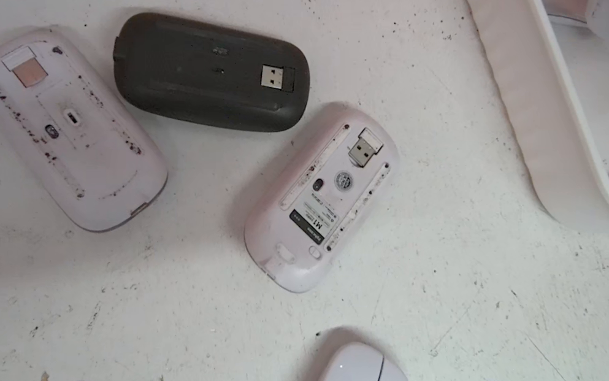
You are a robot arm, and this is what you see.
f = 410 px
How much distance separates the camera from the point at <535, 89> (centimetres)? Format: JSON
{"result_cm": 27.3}
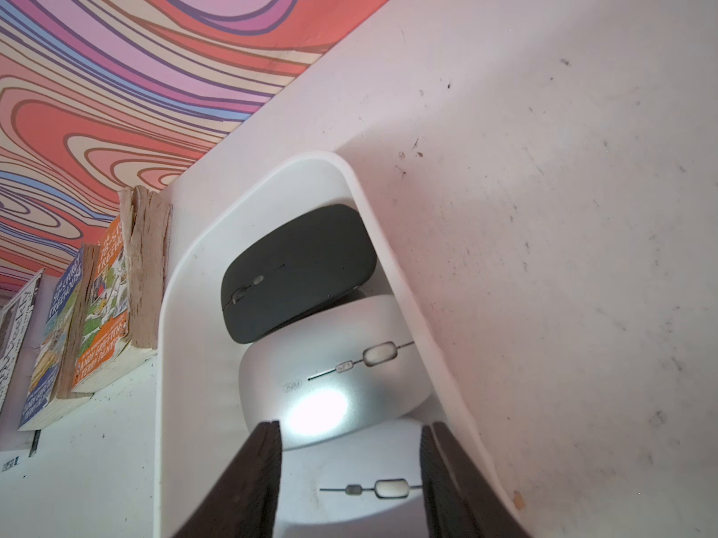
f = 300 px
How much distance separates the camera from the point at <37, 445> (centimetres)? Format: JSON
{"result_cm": 38.5}
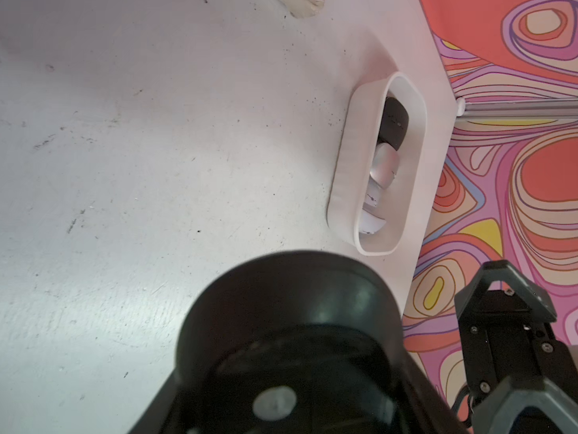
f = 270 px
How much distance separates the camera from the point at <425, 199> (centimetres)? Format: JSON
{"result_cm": 66.7}
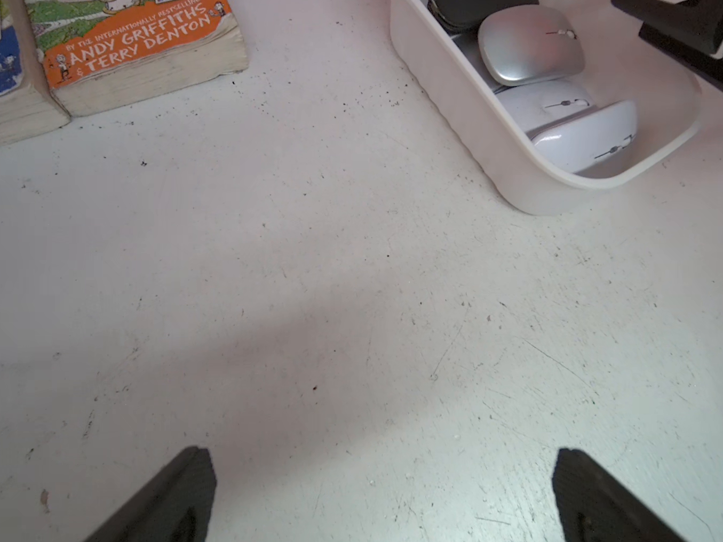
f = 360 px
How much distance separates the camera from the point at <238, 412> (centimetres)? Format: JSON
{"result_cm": 22.0}
